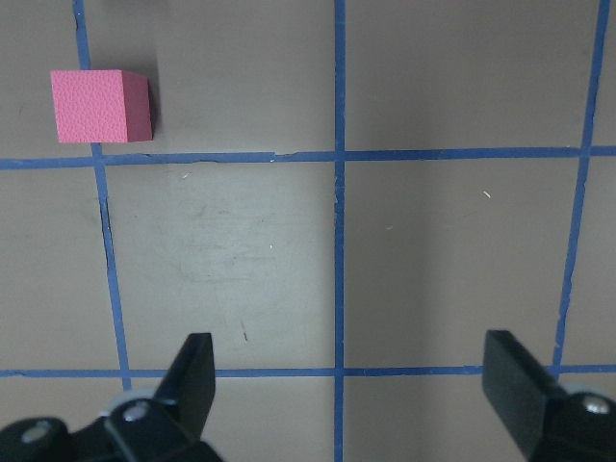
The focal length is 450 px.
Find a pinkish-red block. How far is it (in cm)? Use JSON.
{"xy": [101, 106], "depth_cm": 37.5}
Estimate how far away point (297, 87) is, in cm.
42.7
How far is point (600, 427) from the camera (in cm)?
9.1
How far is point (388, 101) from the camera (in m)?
0.429
